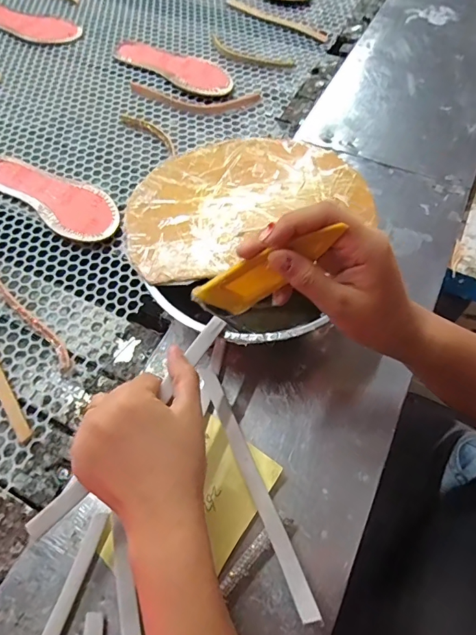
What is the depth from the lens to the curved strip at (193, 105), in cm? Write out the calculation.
Edge pixels: (132, 90), (259, 101)
Physical size across the view ≈ 20.0 cm
Size in pixels = √((259 - 132)² + (101 - 90)²) = 127 px
Focal length ≈ 430 px
Distance from the camera = focal length · physical size / size in pixels = 430 · 20.0 / 127 = 67.7 cm
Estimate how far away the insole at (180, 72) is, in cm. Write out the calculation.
Edge pixels: (116, 49), (233, 88)
Physical size across the view ≈ 20.5 cm
Size in pixels = √((233 - 116)² + (88 - 49)²) = 123 px
Distance from the camera = focal length · physical size / size in pixels = 430 · 20.5 / 123 = 71.7 cm
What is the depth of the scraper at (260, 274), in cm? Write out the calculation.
Edge pixels: (205, 308), (346, 226)
Physical size across the view ≈ 11.4 cm
Size in pixels = √((346 - 205)² + (308 - 226)²) = 163 px
Distance from the camera = focal length · physical size / size in pixels = 430 · 11.4 / 163 = 30.1 cm
